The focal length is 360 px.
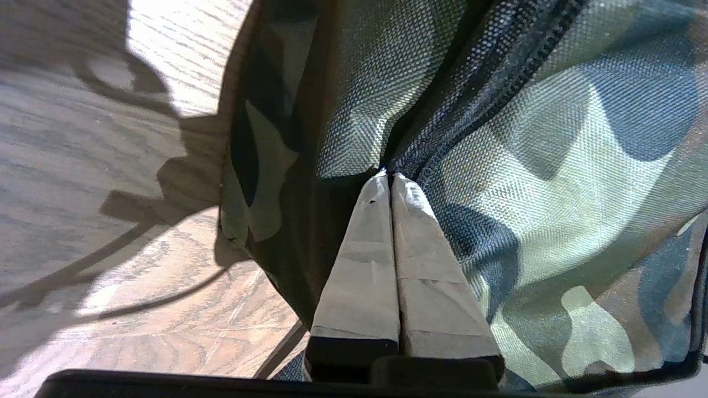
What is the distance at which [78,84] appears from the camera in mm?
154

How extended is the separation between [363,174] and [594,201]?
0.134 meters

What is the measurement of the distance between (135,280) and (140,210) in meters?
0.043

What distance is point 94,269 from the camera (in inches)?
7.42

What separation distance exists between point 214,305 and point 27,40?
6.76 inches

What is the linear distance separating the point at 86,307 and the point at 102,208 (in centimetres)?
5.7

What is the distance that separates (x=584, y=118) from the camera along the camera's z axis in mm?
161

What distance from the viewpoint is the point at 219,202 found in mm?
216

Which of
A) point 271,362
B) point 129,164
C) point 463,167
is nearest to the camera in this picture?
point 463,167

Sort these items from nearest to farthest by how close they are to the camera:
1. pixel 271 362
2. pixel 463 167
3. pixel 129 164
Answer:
1. pixel 463 167
2. pixel 129 164
3. pixel 271 362

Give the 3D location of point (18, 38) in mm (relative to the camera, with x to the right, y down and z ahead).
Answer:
(-127, -63, 137)

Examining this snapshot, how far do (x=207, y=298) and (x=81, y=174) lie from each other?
0.354 feet

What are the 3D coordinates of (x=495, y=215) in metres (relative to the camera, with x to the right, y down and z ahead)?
(0.064, 0.004, 0.166)

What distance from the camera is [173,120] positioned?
0.184 metres

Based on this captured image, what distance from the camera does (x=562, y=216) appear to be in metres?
0.185

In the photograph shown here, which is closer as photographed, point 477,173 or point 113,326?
point 477,173

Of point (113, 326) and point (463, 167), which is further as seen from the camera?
point (113, 326)

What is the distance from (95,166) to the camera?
171 mm

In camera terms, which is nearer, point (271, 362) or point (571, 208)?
point (571, 208)

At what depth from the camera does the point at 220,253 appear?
0.763 feet

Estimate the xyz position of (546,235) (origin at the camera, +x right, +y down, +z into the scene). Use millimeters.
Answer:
(100, 15, 189)

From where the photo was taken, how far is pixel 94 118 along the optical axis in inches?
6.42

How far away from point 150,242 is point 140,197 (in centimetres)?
2.7
